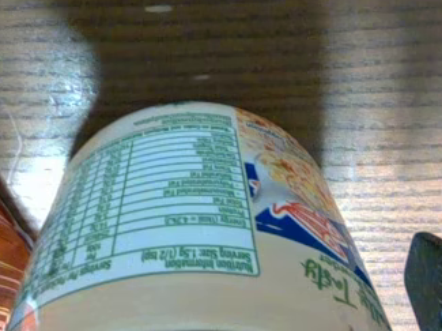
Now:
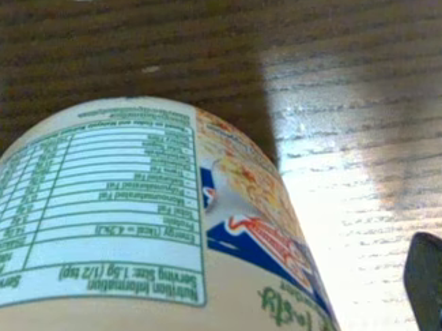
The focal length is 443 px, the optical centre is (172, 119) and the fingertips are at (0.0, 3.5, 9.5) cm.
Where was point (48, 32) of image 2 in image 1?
[118, 35]
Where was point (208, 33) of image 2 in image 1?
[257, 51]
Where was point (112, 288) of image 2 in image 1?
[184, 266]
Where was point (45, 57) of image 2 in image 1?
[112, 57]
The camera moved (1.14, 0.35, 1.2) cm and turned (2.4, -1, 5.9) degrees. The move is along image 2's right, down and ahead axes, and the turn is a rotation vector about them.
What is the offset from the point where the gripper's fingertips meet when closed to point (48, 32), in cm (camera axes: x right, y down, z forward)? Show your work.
Same point in image 1: (118, 35)
Lens distortion: small
Corrected for the turn = (118, 35) rotated by (-2.4, 1, -5.9) degrees = (119, 60)
Disparity in x = 119 - 48 = 71 px
Pixels from centre = 119 - 172 = -53 px
Depth = (focal length * move right - pixels from centre * move ahead) / disparity = (443 * 1.14 - (-53) * 1.2) / 71 = (505.02 - (-63.6)) / 71 = 568.62 / 71 = 8.0 cm
Right of the camera = (x - centre x) * depth / focal length = (48 - 172) * 8.0 / 443 = -2.2 cm
Down from the camera = (y - centre y) * depth / focal length = (32 - 119) * 8.0 / 443 = -1.6 cm
Offset = (right, down, depth) - fingertips = (-2.2, -1.6, 8.0) - (0.0, 3.5, 9.5) = (-2.2, -5.1, -1.5) cm
Would closing now pinch that exact spot? no
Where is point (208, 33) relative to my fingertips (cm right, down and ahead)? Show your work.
Same point in image 1: (257, 51)
Lens distortion: small
Corrected for the turn = (257, 51) rotated by (-2.4, 1, -5.9) degrees = (258, 61)
Disparity in x = 258 - 208 = 50 px
Pixels from centre = 258 - 172 = 86 px
Depth = (focal length * move right - pixels from centre * move ahead) / disparity = (443 * 1.14 - 86 * 1.2) / 50 = (505.02 - 103.2) / 50 = 401.82 / 50 = 8.0 cm
Right of the camera = (x - centre x) * depth / focal length = (208 - 172) * 8.0 / 443 = 0.7 cm
Down from the camera = (y - centre y) * depth / focal length = (33 - 119) * 8.0 / 443 = -1.6 cm
Offset = (right, down, depth) - fingertips = (0.7, -1.6, 8.0) - (0.0, 3.5, 9.5) = (0.7, -5.1, -1.5) cm
Would closing now pinch that exact spot? no
